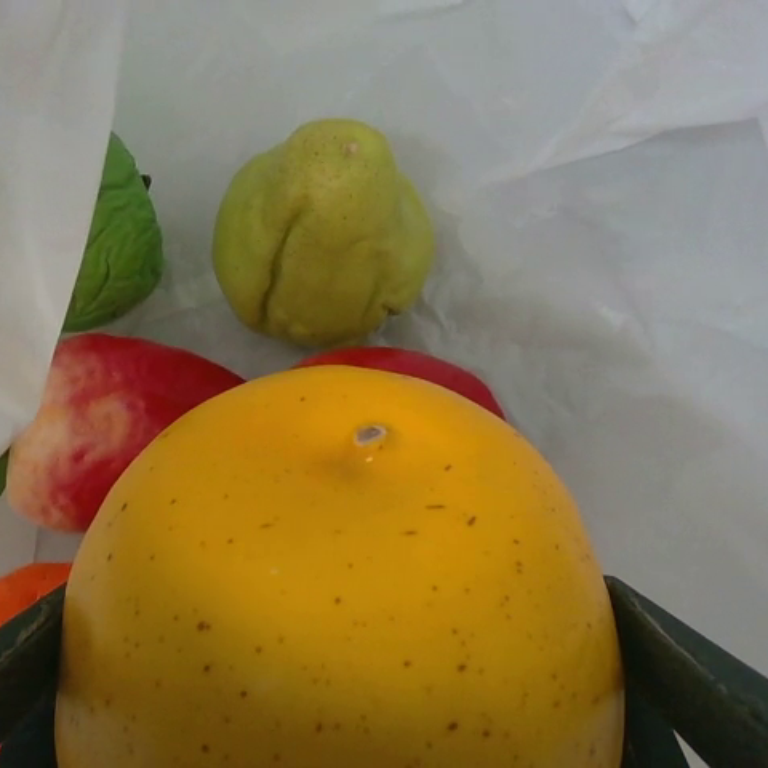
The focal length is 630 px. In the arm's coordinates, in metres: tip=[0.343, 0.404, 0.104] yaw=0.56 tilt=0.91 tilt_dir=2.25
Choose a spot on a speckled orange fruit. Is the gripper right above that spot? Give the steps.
Speckled orange fruit: at (338, 592)
Spot straight below the gripper: (341, 613)
Offset right in the image ≈ 0.005 m
Offset up in the image ≈ -0.002 m
Image right, in the arm's axes = (cos(yaw), sin(yaw)) = (cos(0.56), sin(0.56)) = (0.847, 0.531)
Image up, in the arm's axes = (-sin(yaw), cos(yaw)) = (-0.531, 0.847)
Move = offset right * image right + offset up * image up = 0.005 * (0.847, 0.531) + (-0.002) * (-0.531, 0.847) = (0.005, 0.001) m
Goal = tip + move = (0.343, 0.404) + (0.005, 0.001) = (0.348, 0.405) m
Distance to move = sqrt(0.005^2 + 0.001^2) = 0.005 m
Lined up (within 0.02 m)? 0.005 < 0.02, so yes
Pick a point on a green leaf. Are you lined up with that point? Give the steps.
Green leaf: at (122, 240)
Spot straight below the gripper: (341, 613)
Offset right in the image ≈ -0.076 m
Offset up in the image ≈ 0.116 m
Image right, in the arm's axes = (cos(yaw), sin(yaw)) = (cos(0.56), sin(0.56)) = (0.847, 0.531)
Image up, in the arm's axes = (-sin(yaw), cos(yaw)) = (-0.531, 0.847)
Move = offset right * image right + offset up * image up = -0.076 * (0.847, 0.531) + 0.116 * (-0.531, 0.847) = (-0.126, 0.058) m
Goal = tip + move = (0.343, 0.404) + (-0.126, 0.058) = (0.217, 0.462) m
Distance to move = sqrt((-0.126)^2 + 0.058^2) = 0.139 m
Lined up (within 0.02 m)? 0.139 >= 0.02, so no
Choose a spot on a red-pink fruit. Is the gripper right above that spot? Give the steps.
Red-pink fruit: at (106, 424)
Spot straight below the gripper: (341, 613)
Offset right in the image ≈ -0.069 m
Offset up in the image ≈ 0.053 m
Image right, in the arm's axes = (cos(yaw), sin(yaw)) = (cos(0.56), sin(0.56)) = (0.847, 0.531)
Image up, in the arm's axes = (-sin(yaw), cos(yaw)) = (-0.531, 0.847)
Move = offset right * image right + offset up * image up = -0.069 * (0.847, 0.531) + 0.053 * (-0.531, 0.847) = (-0.087, 0.008) m
Goal = tip + move = (0.343, 0.404) + (-0.087, 0.008) = (0.256, 0.412) m
Distance to move = sqrt((-0.087)^2 + 0.008^2) = 0.087 m
Lined up (within 0.02 m)? 0.087 >= 0.02, so no
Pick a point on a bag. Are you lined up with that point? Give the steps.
Bag: at (642, 192)
Spot straight below the gripper: (341, 613)
Offset right in the image ≈ 0.100 m
Offset up in the image ≈ 0.153 m
Image right, in the arm's axes = (cos(yaw), sin(yaw)) = (cos(0.56), sin(0.56)) = (0.847, 0.531)
Image up, in the arm's axes = (-sin(yaw), cos(yaw)) = (-0.531, 0.847)
Move = offset right * image right + offset up * image up = 0.100 * (0.847, 0.531) + 0.153 * (-0.531, 0.847) = (0.003, 0.183) m
Goal = tip + move = (0.343, 0.404) + (0.003, 0.183) = (0.346, 0.587) m
Distance to move = sqrt(0.003^2 + 0.183^2) = 0.183 m
Lined up (within 0.02 m)? 0.183 >= 0.02, so no
